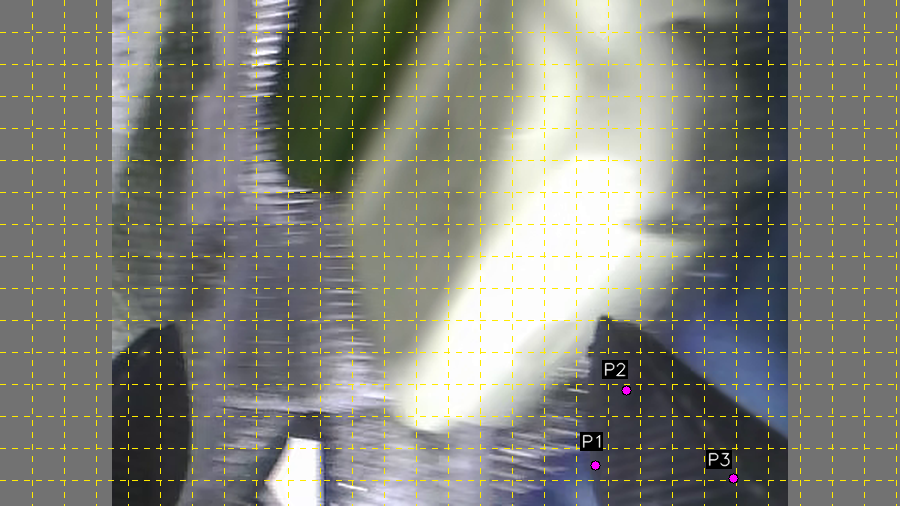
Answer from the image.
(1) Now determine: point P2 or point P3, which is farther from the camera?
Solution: I think point P2.
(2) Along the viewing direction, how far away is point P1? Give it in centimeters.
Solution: It's about 11.6 cm away.
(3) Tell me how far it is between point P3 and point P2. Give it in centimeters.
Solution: About 2.5 cm apart.
